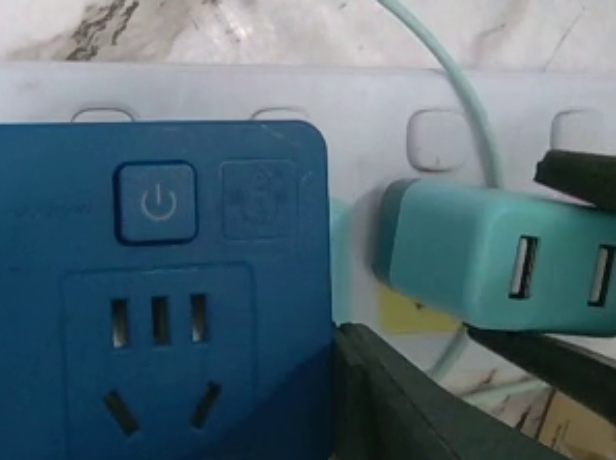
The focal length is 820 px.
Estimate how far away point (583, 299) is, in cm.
15.9
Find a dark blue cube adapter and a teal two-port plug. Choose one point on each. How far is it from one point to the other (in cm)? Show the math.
Dark blue cube adapter: pixel (150, 270), depth ≈ 12.7 cm
Teal two-port plug: pixel (500, 260), depth ≈ 15.4 cm
Gap in the image plane ≈ 6.5 cm
Depth gap = 15.4 - 12.7 = 2.7 cm
Total distance = √(gap in the image plane² + depth gap²) = √(6.5² + 2.7²) = 7.0 cm
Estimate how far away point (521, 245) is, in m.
0.156
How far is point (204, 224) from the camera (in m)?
0.129
